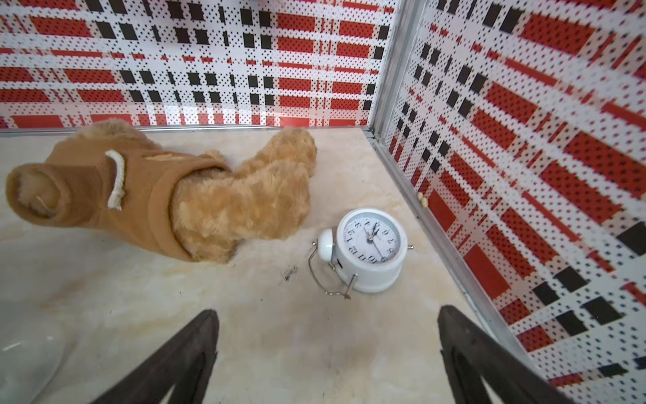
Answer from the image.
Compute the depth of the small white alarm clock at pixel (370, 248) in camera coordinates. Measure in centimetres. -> About 27.0 centimetres from the camera.
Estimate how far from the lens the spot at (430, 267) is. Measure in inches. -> 11.9 inches, roughly.
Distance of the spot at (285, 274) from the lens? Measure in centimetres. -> Somewhere near 26.8 centimetres.
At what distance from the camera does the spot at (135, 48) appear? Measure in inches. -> Somewhere near 15.2 inches.
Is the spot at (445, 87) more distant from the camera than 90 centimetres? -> Nope.
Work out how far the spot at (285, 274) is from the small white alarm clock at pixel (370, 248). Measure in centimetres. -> Looks like 10.5 centimetres.
